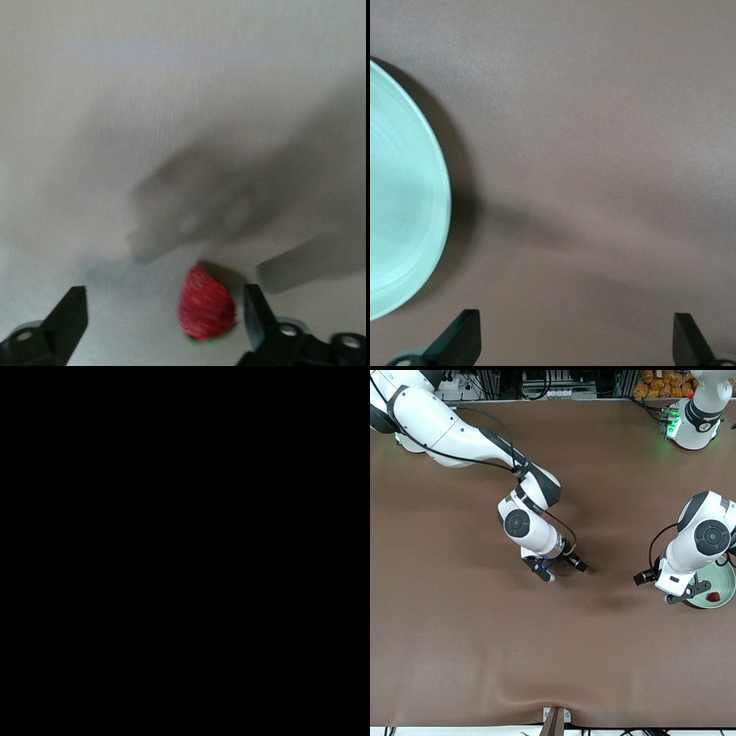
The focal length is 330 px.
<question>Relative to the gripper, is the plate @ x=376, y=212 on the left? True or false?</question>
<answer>true</answer>
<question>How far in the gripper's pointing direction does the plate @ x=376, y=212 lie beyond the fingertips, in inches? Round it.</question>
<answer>3 inches</answer>
